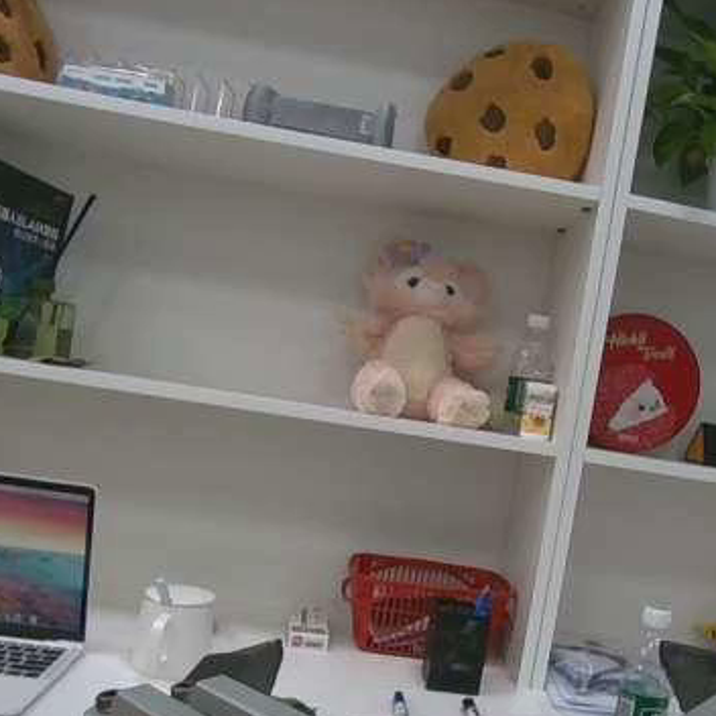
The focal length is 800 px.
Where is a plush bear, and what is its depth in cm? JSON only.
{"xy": [418, 340], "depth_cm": 116.7}
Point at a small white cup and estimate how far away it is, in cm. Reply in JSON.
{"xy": [173, 641], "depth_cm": 93.6}
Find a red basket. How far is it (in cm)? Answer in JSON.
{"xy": [391, 590], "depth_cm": 113.7}
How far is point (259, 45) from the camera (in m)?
1.222
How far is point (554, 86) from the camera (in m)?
1.125
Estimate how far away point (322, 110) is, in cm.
105.7
